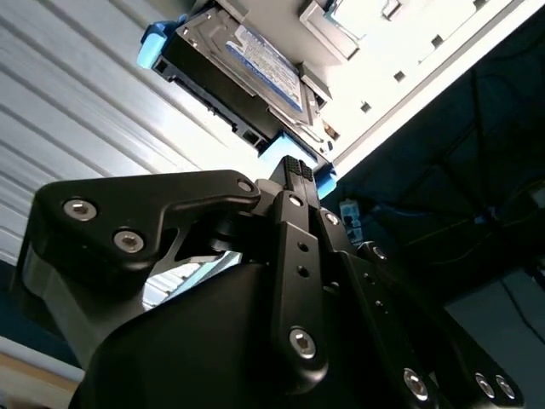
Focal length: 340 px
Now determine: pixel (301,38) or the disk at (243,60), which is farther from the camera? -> pixel (301,38)
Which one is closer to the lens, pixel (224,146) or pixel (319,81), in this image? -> pixel (319,81)
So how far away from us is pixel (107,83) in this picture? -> approximately 0.315 m
